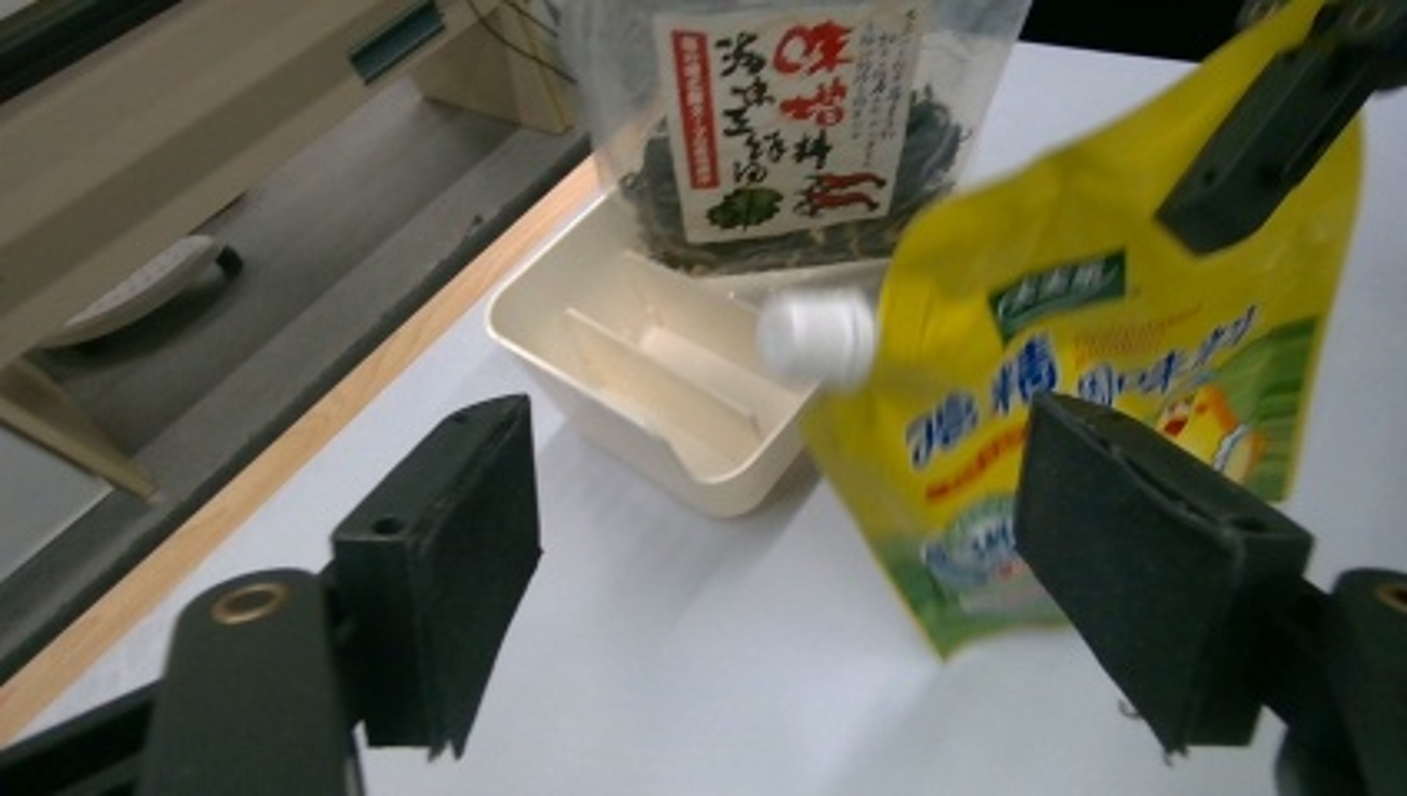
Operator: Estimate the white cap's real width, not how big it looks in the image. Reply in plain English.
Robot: Edge to edge, the white cap spans 2.6 cm.
